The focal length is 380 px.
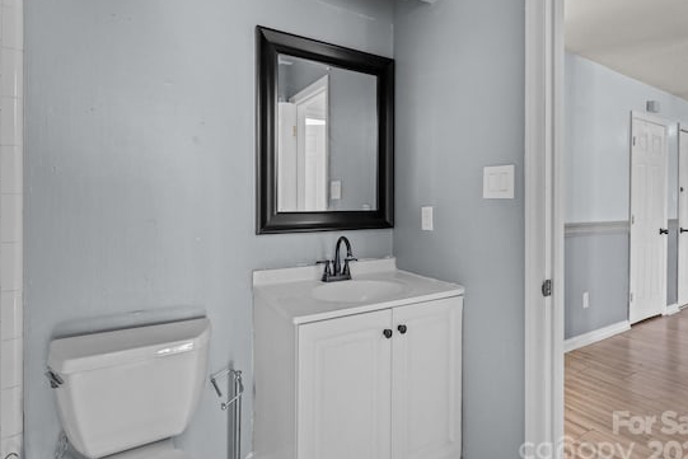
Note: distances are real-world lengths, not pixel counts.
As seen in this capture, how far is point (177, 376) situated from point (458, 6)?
1835 mm

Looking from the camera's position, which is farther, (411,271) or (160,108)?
(411,271)

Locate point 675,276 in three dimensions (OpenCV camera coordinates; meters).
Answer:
(3.56, 0.50, 4.21)

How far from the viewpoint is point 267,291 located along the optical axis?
1.62 metres

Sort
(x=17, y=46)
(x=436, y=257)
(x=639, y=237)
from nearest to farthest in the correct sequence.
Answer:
(x=17, y=46), (x=436, y=257), (x=639, y=237)

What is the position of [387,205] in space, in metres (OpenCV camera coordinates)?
(0.23, -0.13, 2.05)

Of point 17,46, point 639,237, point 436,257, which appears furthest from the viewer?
point 639,237

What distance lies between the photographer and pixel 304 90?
70.7 inches

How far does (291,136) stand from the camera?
5.82 ft

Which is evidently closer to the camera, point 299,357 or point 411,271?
point 299,357

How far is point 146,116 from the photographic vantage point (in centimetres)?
145

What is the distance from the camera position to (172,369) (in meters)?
1.29

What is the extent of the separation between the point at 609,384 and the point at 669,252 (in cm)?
243

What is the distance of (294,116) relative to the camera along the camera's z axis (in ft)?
5.83

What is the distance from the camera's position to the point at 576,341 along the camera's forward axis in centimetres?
324

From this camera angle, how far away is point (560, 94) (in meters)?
1.36

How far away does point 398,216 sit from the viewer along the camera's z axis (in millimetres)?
2067

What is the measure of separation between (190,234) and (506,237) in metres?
1.26

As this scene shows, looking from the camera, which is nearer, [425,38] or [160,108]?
[160,108]

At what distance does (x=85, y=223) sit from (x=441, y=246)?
4.76ft

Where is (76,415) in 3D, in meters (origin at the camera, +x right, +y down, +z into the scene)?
(-0.80, 0.55, 1.16)

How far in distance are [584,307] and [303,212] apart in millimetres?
2756

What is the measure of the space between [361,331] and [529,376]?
628mm
